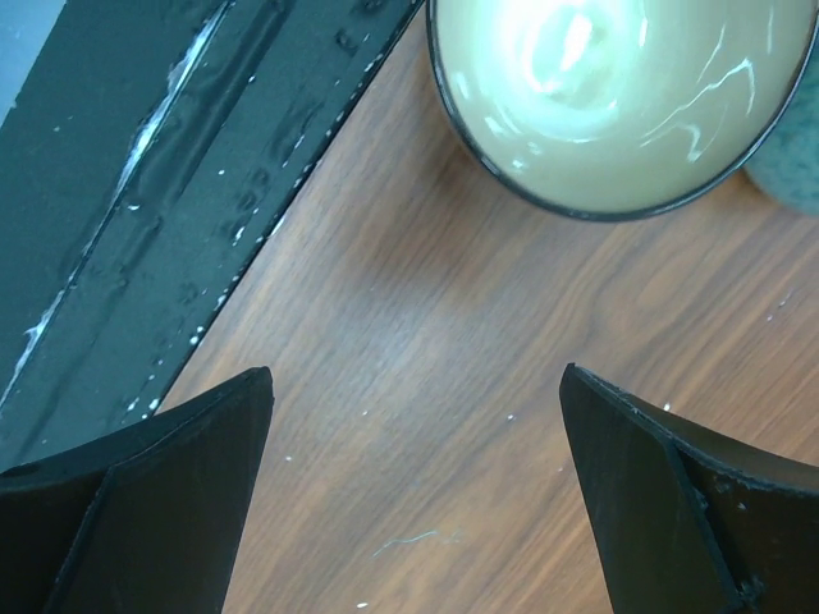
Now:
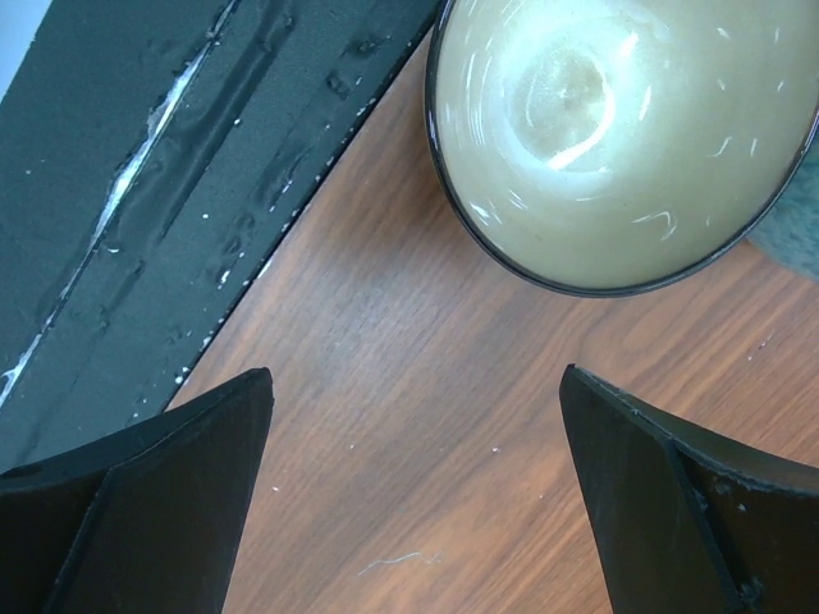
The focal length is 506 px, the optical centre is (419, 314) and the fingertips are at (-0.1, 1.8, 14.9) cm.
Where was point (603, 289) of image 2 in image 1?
[612, 214]
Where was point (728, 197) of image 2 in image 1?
[730, 120]
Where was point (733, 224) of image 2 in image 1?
[738, 145]
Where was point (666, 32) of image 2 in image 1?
out of view
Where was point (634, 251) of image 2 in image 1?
[640, 179]
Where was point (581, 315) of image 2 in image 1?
[593, 271]
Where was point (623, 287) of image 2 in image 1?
[632, 211]
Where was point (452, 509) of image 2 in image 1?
[469, 483]
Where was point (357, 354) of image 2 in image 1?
[369, 314]
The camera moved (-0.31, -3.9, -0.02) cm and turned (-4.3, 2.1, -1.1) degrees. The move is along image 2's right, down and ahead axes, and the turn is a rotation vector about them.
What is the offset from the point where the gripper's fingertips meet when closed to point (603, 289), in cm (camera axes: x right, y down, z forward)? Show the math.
Match in image 1: (612, 214)
Lens distortion: small
With the camera's turn undone = (612, 214) rotated by (4.3, -2.1, 1.1) degrees = (596, 179)
Parallax in y = 179 − 289 = -110 px
Pixels from centre = 179 − 314 = -135 px
Depth = (focal length × move down − pixels from centre × move ahead) ÷ parallax = (506 × (-3.9) − (-135) × (-0.02)) ÷ (-110) = (-1973.4 − 2.7) ÷ (-110) = -1976.1 ÷ (-110) = 18.0 cm
Right of the camera = (x − centre x) × depth ÷ focal length = (603 − 419) × 18.0 ÷ 506 = 6.5 cm
Down from the camera = (y − centre y) × depth ÷ focal length = (289 − 314) × 18.0 ÷ 506 = -0.9 cm
From the fingertips = (right, down, depth) − fingertips = (6.5, -0.9, 18.0) − (-0.1, 1.8, 14.9) = (6.6, -2.7, 3.1) cm
Would the fingertips close on that exact spot? no
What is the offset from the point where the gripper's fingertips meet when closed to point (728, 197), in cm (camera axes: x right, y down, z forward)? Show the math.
Match in image 1: (730, 120)
Lens distortion: small
With the camera's turn undone = (730, 120) rotated by (4.3, -2.1, 1.1) degrees = (718, 86)
Parallax in y = 86 − 197 = -111 px
Pixels from centre = 86 − 314 = -228 px
Depth = (focal length × move down − pixels from centre × move ahead) ÷ parallax = (506 × (-3.9) − (-228) × (-0.02)) ÷ (-111) = (-1973.4 − 4.56) ÷ (-111) = -1977.96 ÷ (-111) = 17.8 cm
Right of the camera ≈ 11.1 cm
Down from the camera ≈ -4.2 cm
From the fingertips = (right, down, depth) − fingertips = (11.1, -4.2, 17.8) − (-0.1, 1.8, 14.9) = (11.2, -6.0, 2.9) cm
Would the fingertips close on that exact spot? no
